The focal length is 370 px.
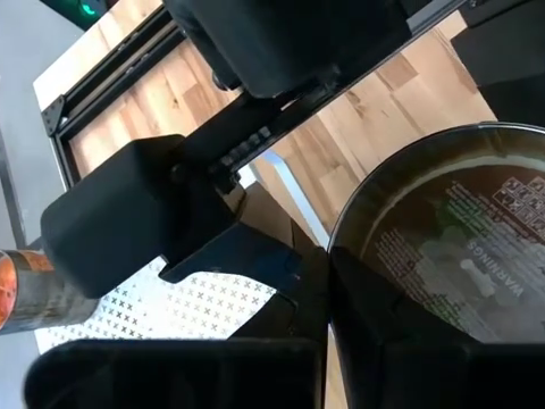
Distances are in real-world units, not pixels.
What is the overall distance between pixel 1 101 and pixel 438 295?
303.4 cm

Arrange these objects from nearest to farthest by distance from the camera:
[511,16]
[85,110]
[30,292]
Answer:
[511,16] → [30,292] → [85,110]

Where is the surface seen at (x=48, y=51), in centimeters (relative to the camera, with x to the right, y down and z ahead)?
(-136.8, -93.4, 232.8)

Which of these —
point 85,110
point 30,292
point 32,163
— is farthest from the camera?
point 32,163

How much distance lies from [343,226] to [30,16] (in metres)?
3.124

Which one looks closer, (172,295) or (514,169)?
(514,169)

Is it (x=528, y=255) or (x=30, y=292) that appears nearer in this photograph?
(x=528, y=255)

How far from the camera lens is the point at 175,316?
0.345 meters

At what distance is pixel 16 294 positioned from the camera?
12.73 inches

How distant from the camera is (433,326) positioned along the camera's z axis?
2.39 inches

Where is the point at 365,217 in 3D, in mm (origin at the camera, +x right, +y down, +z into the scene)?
(29, 4, 113)

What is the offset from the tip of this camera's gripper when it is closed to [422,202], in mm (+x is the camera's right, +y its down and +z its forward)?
(29, -21, 3)

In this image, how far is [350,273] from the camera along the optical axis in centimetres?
8.6

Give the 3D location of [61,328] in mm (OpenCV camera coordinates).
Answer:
(-225, 133, 405)

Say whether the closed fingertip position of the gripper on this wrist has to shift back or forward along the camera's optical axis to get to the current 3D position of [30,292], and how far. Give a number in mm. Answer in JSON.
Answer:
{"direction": "forward", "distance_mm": 221}

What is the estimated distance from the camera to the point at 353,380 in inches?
3.12

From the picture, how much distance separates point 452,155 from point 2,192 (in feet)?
8.941

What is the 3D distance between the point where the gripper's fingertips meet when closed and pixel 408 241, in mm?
27

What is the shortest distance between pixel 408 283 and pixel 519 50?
0.088m

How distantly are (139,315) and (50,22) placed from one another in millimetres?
2681

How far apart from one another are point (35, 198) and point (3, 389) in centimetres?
99.3

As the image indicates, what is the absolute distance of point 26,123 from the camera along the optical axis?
230.4 centimetres

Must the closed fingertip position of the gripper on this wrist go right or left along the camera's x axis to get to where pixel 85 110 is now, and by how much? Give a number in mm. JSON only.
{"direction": "left", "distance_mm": 313}

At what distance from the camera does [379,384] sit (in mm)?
62

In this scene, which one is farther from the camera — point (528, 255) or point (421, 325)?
point (528, 255)

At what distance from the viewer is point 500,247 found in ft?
0.323

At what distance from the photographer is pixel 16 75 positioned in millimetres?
2443
